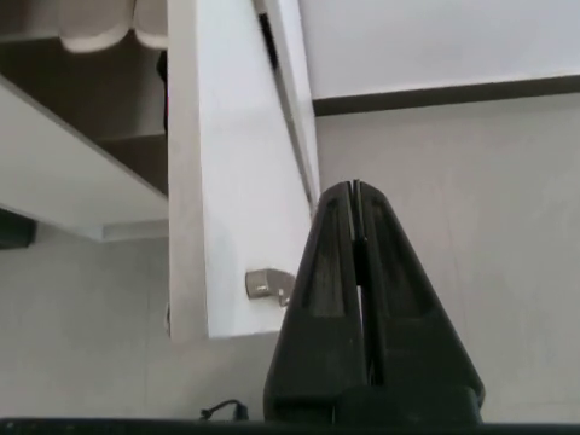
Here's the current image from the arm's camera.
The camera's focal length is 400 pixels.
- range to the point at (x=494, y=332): 92.3 centimeters
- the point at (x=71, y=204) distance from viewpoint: 85.3 centimeters
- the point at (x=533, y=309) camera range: 92.0 centimeters
